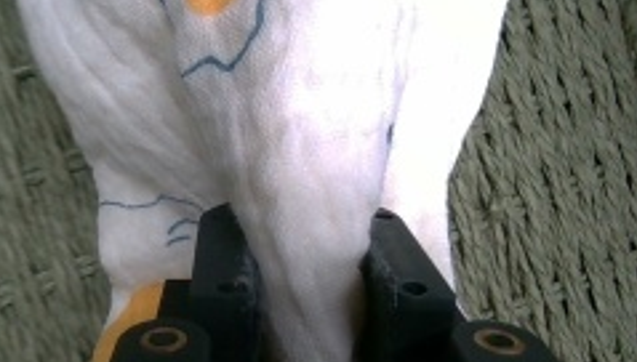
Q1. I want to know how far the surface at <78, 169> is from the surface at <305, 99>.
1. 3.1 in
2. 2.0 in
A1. 1.

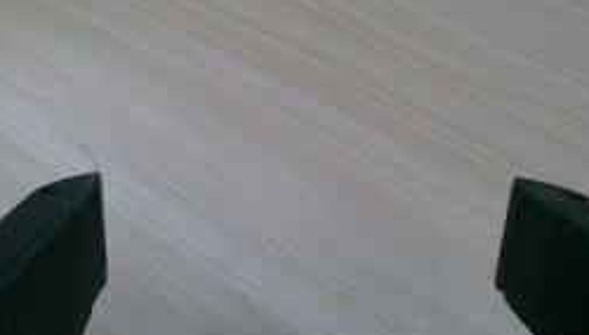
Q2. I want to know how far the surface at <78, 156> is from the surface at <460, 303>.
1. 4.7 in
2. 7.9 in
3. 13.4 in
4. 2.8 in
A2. 1.

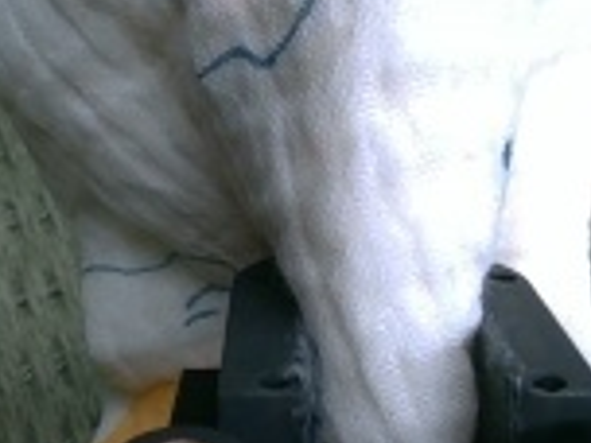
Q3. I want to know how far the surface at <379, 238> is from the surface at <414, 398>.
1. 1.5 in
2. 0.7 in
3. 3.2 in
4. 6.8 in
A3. 2.

